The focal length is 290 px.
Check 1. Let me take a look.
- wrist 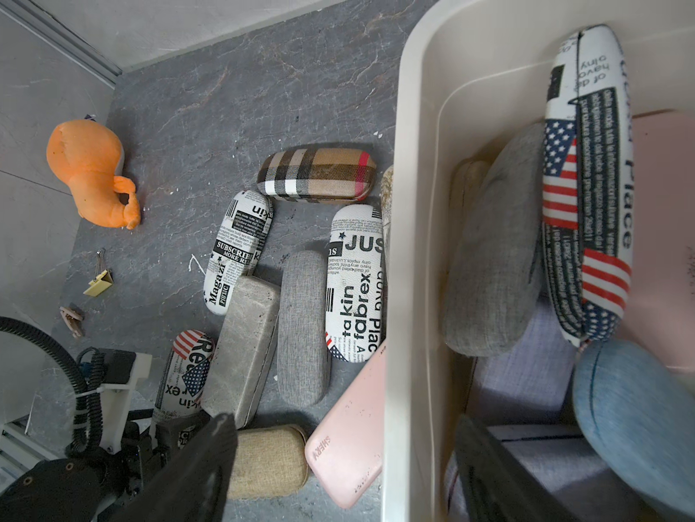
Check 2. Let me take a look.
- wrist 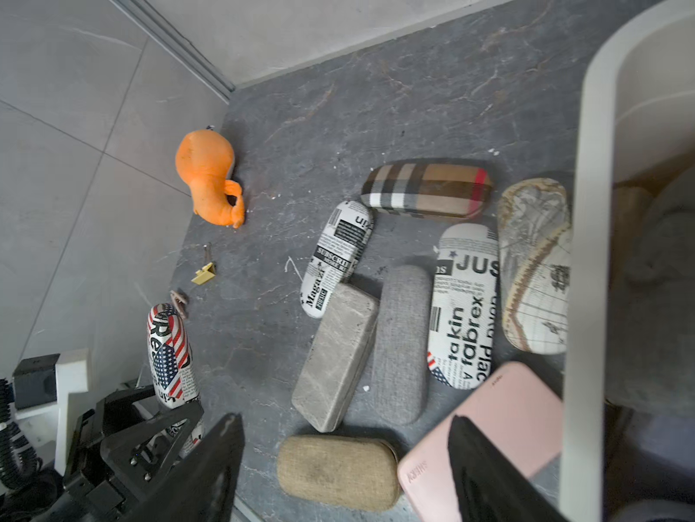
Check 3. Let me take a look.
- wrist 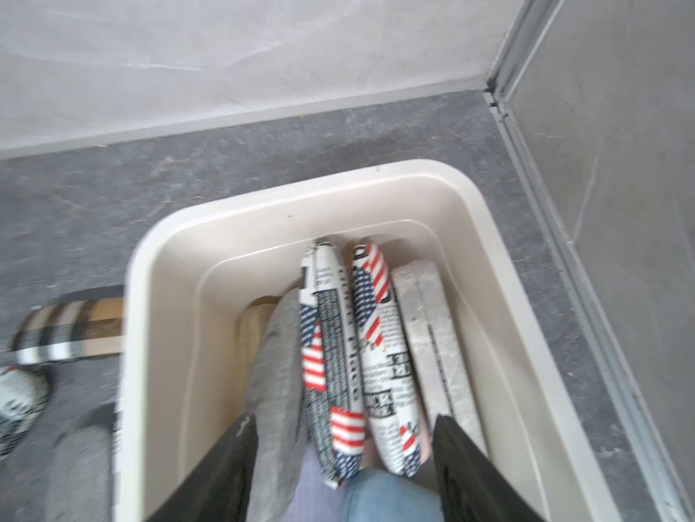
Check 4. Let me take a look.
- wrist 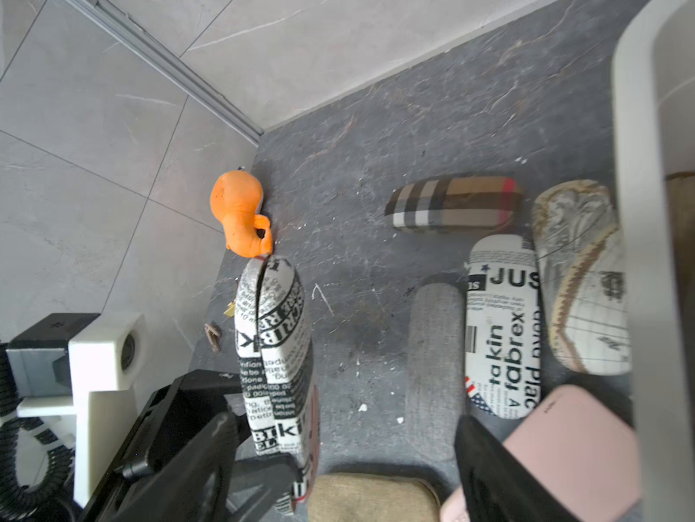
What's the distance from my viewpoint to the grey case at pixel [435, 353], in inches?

The estimated depth of the grey case at pixel [435, 353] from the camera is 11.6 inches.

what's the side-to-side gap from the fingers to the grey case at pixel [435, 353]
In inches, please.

The lateral move that lines the hand up with the grey case at pixel [435, 353] is 3.4 inches to the right.

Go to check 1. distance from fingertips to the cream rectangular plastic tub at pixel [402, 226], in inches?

Distance from the claw tips to the cream rectangular plastic tub at pixel [402, 226] is estimated at 3.6 inches.

